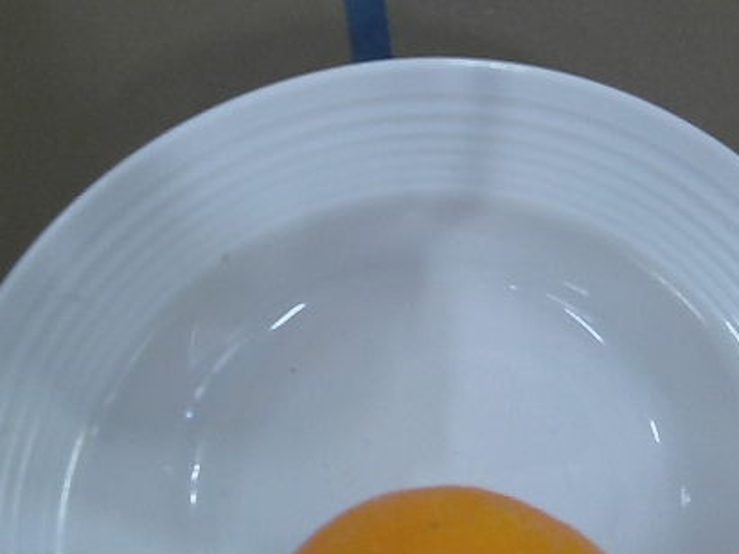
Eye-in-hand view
Input: Tell me if the spot at <556, 304> is nearer to the camera than 50 cm. Yes or no?
Output: yes
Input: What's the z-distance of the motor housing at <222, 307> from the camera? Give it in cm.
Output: The camera can't see the motor housing from here.
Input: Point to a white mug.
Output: I don't see any white mug in this image.
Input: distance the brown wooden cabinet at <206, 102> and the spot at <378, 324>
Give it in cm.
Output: I can't answer that: there isn't a brown wooden cabinet in the photo.
Input: please estimate depth for the spot at <534, 454>
Give it in cm.
Output: About 20.7 cm.
Input: At which pixel can you see the white ridged plate, and how far away, in cm?
Output: <425, 324>, 20.1 cm
